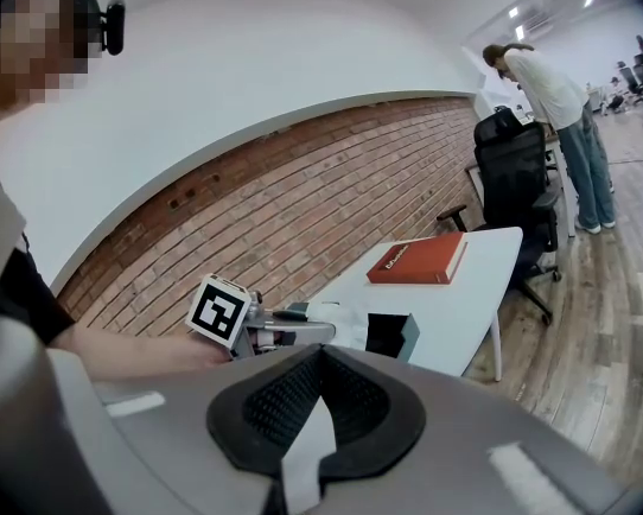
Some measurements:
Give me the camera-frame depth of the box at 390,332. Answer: 0.301 m
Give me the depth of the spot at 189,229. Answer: 0.589 m
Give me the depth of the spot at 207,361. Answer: 0.177 m
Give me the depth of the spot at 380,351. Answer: 0.308 m
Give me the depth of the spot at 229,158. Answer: 0.636 m
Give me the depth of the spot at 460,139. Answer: 1.220 m
